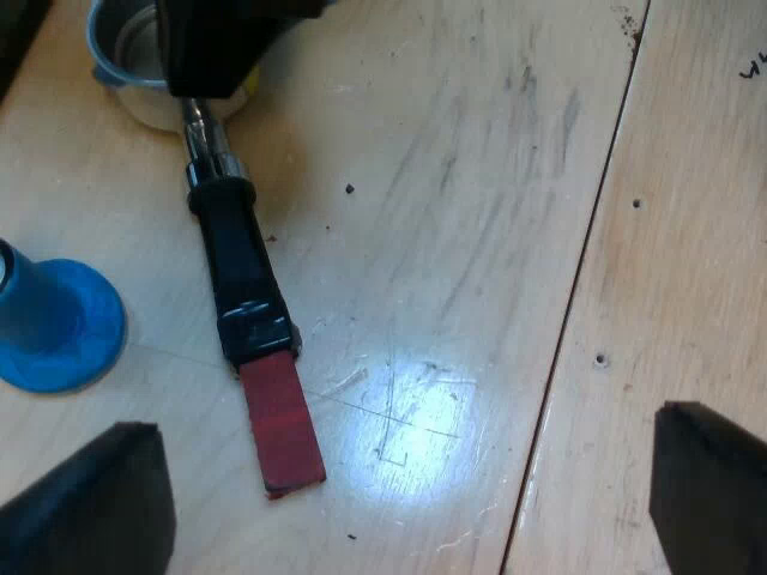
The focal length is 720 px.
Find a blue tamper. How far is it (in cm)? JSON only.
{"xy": [48, 324], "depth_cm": 24.1}
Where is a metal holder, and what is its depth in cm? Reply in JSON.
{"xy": [240, 276], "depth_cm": 26.4}
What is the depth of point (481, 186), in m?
0.306
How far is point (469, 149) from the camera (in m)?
0.311
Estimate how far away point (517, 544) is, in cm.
26.7
